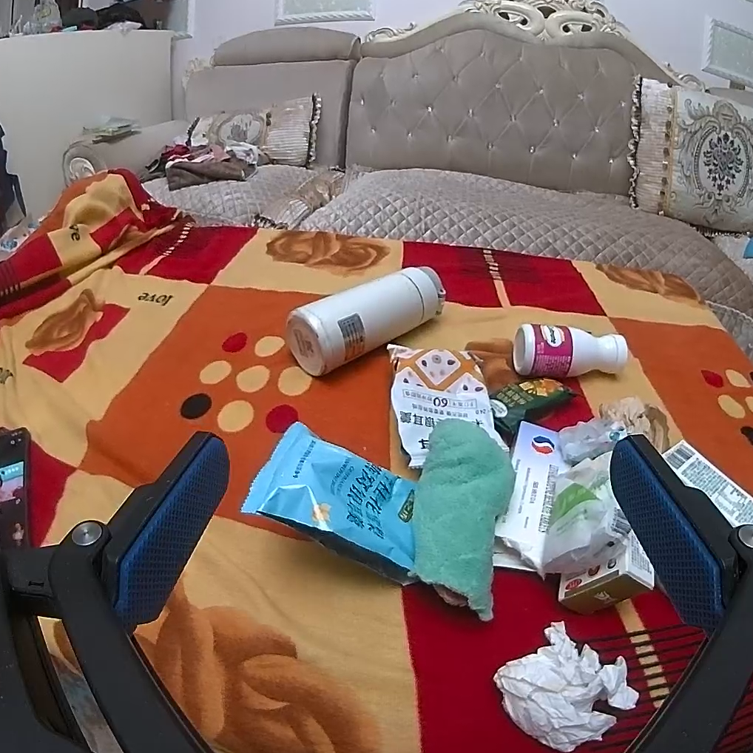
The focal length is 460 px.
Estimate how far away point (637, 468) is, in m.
0.10
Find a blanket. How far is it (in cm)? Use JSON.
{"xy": [132, 327], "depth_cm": 45.1}
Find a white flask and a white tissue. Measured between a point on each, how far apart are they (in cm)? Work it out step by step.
White flask: at (329, 330), depth ≈ 38.2 cm
White tissue: at (551, 687), depth ≈ 15.4 cm
Gap in the image plane ≈ 21.3 cm
Depth gap = 38.2 − 15.4 = 22.8 cm
Total distance = √(gap in the image plane² + depth gap²) = √(21.3² + 22.8²) = 31.2 cm
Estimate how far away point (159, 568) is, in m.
0.07
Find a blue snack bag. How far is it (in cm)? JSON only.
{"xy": [316, 487], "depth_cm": 22.1}
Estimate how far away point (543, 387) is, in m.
0.38
